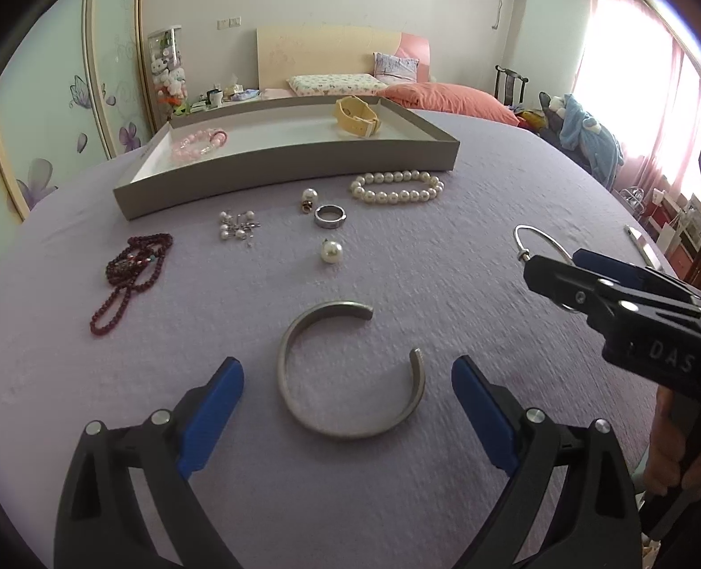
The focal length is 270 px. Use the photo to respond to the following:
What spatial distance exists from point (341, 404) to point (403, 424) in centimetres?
2.9

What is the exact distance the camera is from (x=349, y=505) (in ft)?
0.27

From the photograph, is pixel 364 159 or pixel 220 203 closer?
pixel 220 203

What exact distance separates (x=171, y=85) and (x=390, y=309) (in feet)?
6.99

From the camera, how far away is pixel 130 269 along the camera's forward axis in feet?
0.46

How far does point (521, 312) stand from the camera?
148mm

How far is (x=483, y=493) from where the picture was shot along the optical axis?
83mm

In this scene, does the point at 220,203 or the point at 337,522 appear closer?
the point at 337,522

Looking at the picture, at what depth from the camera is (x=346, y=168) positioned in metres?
0.22

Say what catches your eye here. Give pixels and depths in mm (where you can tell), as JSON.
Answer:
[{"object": "pink bracelet", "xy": [196, 144]}, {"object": "yellow watch", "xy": [356, 117]}, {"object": "cuff", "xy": [350, 431], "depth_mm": 102}]

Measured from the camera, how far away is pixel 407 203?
0.689 feet

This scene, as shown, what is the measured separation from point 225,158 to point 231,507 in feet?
0.72

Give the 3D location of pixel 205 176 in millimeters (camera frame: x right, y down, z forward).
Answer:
(-115, -86, 184)

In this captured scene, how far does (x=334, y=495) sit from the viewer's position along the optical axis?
0.276 feet

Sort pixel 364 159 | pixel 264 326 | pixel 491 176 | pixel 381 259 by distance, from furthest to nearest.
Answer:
pixel 491 176 > pixel 364 159 > pixel 381 259 > pixel 264 326

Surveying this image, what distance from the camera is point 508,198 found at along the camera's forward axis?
0.789 ft

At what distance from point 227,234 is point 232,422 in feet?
0.40

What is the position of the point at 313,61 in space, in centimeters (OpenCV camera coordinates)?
(-28.0, -171.7, 156.5)
